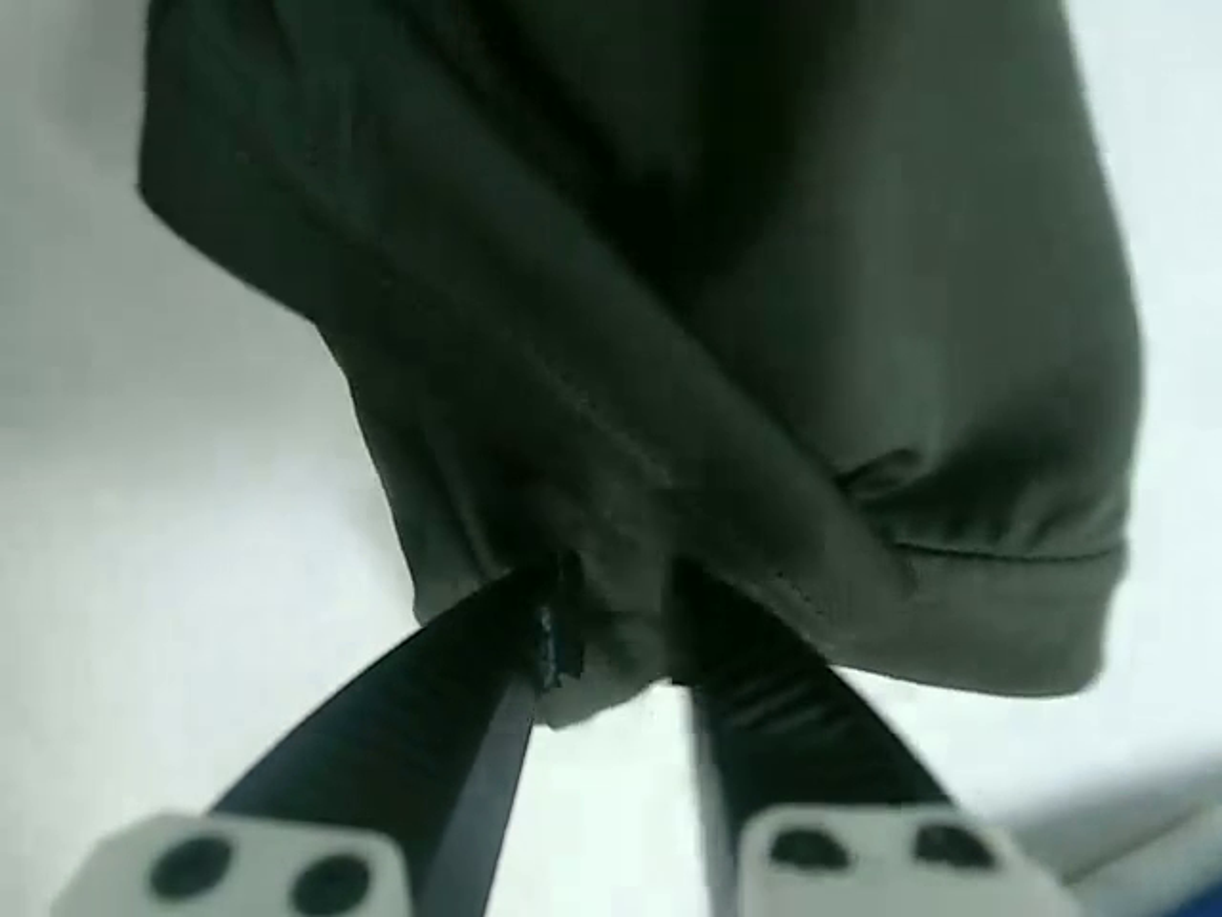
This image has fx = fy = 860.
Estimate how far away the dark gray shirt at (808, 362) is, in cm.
13.9
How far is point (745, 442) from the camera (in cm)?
13.9
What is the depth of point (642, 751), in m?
0.17
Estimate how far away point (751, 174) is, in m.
0.12
